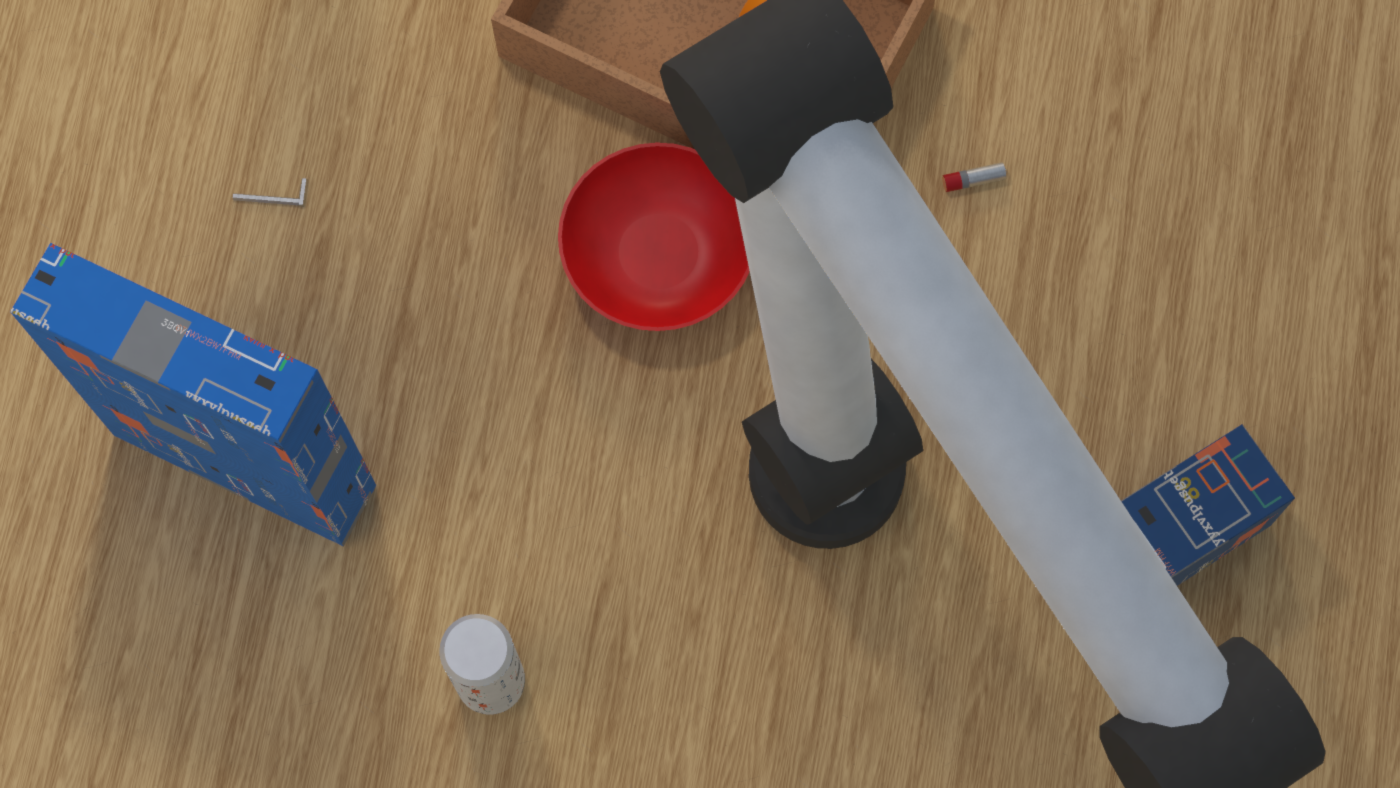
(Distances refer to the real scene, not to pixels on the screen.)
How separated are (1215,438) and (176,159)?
0.863 metres

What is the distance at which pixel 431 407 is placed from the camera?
2.097 meters

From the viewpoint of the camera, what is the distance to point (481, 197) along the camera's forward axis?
7.037 feet

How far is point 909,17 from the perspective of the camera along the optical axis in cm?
210.5

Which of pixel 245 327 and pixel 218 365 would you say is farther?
pixel 245 327

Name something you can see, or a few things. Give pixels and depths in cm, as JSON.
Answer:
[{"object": "bowl", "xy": [652, 238], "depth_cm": 213.0}, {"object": "hex key", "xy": [277, 199], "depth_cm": 214.0}]

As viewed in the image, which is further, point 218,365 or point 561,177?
point 561,177

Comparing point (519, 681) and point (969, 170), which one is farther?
point (969, 170)

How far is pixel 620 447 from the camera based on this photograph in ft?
6.846

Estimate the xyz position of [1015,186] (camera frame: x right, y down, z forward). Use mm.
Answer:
(255, -168, 2145)

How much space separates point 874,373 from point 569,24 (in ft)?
1.463

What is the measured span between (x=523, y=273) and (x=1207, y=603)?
0.598 meters

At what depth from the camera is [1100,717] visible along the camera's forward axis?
79.76 inches

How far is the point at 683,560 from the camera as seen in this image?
2.061 meters

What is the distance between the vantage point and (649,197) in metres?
2.137

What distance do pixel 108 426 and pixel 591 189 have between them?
42.1 cm

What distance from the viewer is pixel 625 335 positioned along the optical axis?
2112mm

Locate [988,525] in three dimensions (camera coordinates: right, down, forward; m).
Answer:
(0.225, 0.102, 2.068)
